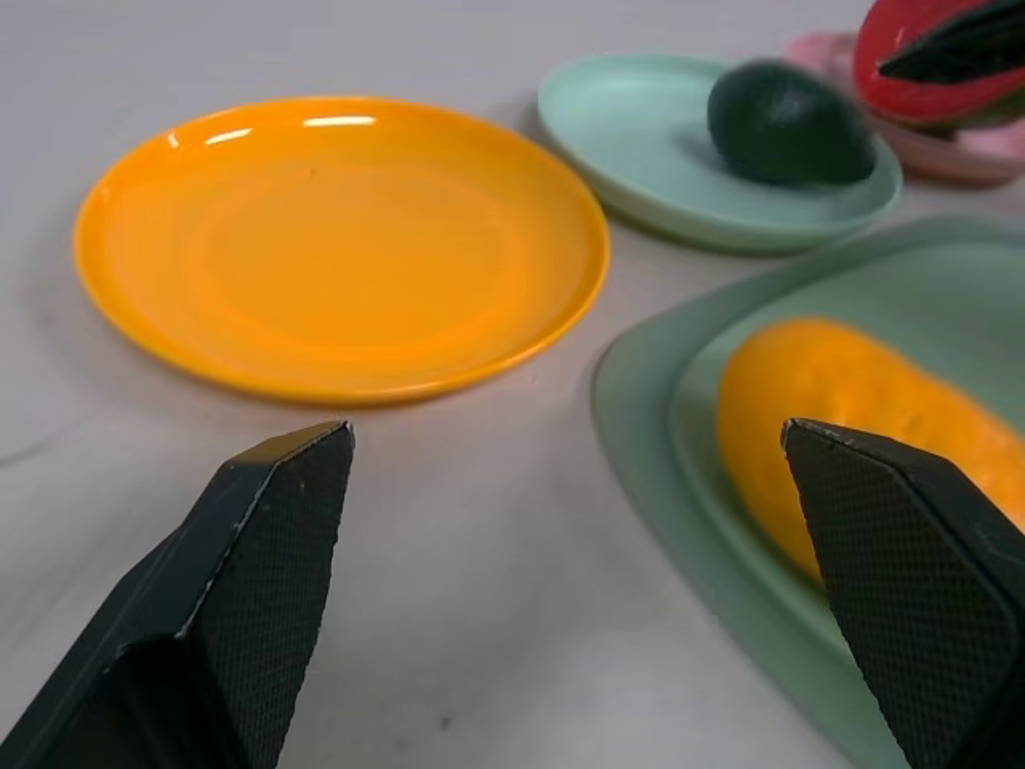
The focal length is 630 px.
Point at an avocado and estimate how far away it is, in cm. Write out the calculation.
Position in the image: (780, 127)
Endpoints: (708, 122), (865, 122)
Apparent size = 865 - 708 = 157 px
Real size: about 7.6 cm
Distance from the camera = focal length * real size / apparent size = 630 * 7.6 / 157 = 30.5 cm
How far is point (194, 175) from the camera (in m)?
0.27
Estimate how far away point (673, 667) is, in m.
0.16
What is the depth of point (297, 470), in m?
0.08
